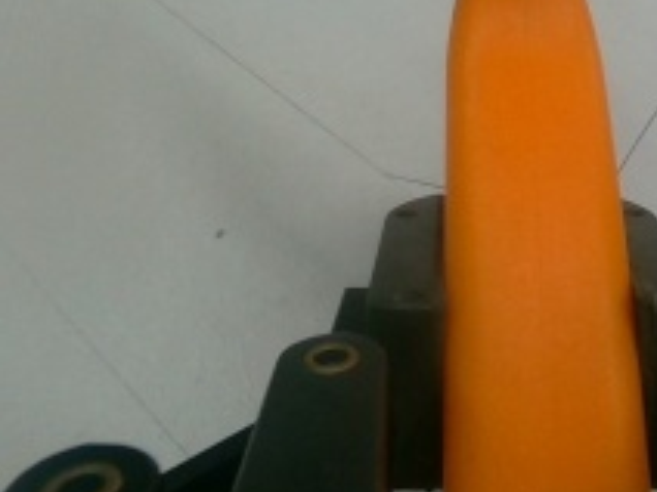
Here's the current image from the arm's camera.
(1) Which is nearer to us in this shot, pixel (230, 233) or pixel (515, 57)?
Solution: Pixel (515, 57).
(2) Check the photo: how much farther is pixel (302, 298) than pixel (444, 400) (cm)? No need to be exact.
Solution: 11 cm.
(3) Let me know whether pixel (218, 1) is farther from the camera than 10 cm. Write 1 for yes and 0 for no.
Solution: 1
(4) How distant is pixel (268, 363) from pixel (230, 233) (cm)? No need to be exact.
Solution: 4 cm.
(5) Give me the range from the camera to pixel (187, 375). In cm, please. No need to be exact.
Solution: 19 cm.
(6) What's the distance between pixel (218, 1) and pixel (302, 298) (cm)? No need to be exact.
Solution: 13 cm.
